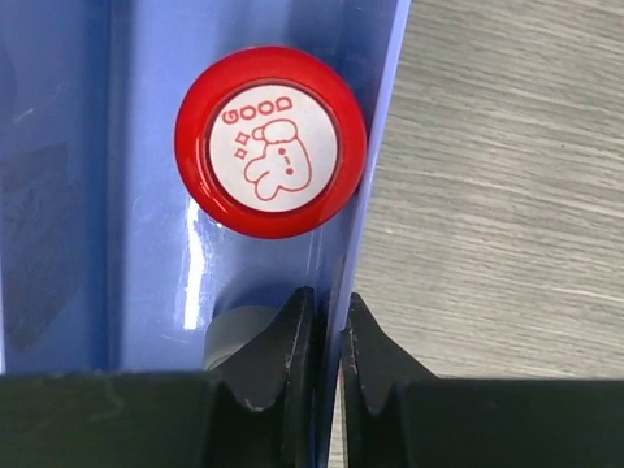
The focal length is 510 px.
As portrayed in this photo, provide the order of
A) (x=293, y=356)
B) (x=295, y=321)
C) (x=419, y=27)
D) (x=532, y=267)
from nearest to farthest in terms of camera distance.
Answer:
1. (x=293, y=356)
2. (x=295, y=321)
3. (x=419, y=27)
4. (x=532, y=267)

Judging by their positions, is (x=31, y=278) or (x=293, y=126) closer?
(x=293, y=126)

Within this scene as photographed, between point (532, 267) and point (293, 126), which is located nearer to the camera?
point (293, 126)

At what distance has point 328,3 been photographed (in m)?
0.160

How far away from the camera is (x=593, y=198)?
18.0 centimetres

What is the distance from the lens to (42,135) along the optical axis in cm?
12.4

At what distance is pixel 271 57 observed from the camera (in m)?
0.100

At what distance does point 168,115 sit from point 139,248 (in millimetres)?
46

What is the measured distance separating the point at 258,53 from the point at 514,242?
0.407ft

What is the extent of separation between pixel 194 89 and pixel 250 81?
0.039 feet

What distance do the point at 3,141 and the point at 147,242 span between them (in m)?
0.069

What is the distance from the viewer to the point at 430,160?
0.173 meters

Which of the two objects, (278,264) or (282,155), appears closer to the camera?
(282,155)

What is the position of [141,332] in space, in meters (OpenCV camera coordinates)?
(-0.060, 0.035, 0.181)

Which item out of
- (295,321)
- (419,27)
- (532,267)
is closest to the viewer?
(295,321)

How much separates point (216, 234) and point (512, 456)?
152 millimetres

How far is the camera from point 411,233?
0.179m

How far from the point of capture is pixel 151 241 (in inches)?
6.85

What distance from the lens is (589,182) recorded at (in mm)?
178

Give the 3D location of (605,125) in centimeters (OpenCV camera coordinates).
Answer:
(10.3, -3.8, 17.3)

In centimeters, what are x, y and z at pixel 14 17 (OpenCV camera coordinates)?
(-6.1, -4.5, 10.8)

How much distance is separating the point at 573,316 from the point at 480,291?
41mm

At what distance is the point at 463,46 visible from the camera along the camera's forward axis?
16.3 cm
